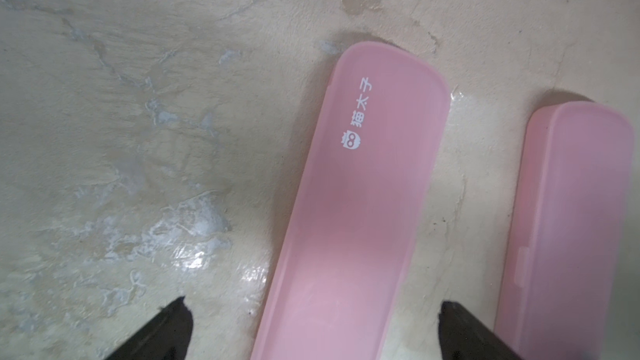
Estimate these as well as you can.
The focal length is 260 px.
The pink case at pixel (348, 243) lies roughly six centimetres from the fingertips.
